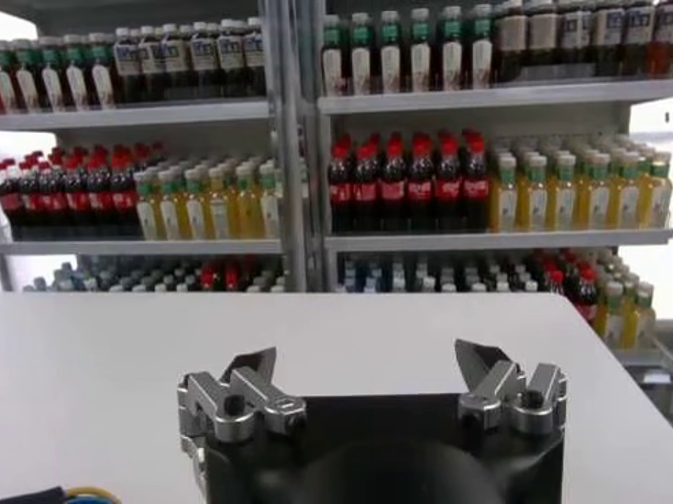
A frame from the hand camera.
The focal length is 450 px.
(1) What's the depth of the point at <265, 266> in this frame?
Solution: 1434 millimetres
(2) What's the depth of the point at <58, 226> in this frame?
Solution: 1352 millimetres
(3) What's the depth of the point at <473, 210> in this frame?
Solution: 1155 millimetres
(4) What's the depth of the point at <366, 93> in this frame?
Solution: 1141 millimetres
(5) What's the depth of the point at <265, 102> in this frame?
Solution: 1137 millimetres
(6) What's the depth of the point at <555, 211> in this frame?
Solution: 1106 millimetres
